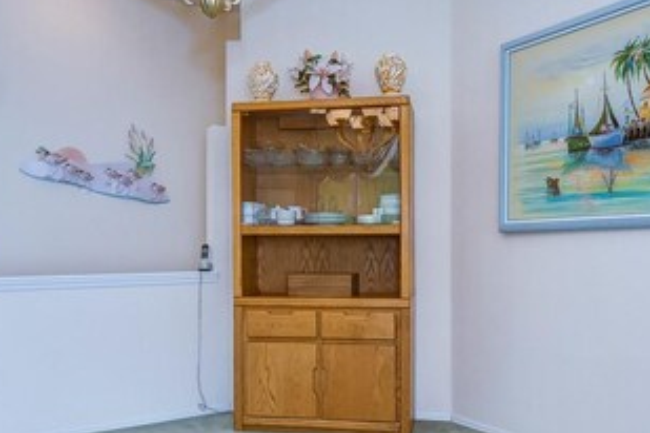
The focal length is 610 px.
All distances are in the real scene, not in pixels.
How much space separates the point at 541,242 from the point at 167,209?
2.65 meters

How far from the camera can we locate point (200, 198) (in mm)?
4592

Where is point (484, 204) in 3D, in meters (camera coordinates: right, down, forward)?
(0.85, -0.06, 3.24)

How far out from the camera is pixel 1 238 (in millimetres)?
3855

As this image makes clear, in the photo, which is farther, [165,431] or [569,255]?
[165,431]

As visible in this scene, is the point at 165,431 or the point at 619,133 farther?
the point at 165,431

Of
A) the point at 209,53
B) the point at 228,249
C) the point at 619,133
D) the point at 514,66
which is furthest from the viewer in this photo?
the point at 209,53

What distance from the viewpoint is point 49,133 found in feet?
13.1

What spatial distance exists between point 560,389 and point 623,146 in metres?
1.17

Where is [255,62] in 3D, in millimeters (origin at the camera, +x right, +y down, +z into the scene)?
(-414, -931, 3696)

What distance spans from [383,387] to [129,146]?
2417 mm

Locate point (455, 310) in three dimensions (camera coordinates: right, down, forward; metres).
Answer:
(0.74, 0.53, 3.46)

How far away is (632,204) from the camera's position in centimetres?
254

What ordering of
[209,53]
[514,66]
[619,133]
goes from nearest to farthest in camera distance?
[619,133] → [514,66] → [209,53]

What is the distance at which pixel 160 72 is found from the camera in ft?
14.5

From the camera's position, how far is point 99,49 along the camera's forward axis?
4185 mm

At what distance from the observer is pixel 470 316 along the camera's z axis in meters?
3.36

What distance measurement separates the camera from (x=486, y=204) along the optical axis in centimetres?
323

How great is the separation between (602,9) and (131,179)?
10.2 ft

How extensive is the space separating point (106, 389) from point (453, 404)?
1973 millimetres

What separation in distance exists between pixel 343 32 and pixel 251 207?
3.83ft

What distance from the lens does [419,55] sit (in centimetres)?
353

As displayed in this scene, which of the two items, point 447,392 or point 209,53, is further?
point 209,53
